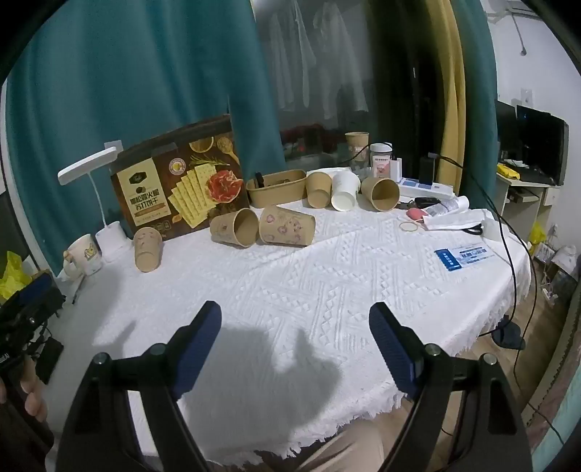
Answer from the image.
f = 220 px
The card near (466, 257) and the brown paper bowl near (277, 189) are 17.9 inches apart.
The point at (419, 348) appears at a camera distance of 2.7 inches.
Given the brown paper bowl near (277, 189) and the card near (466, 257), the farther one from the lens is the brown paper bowl.
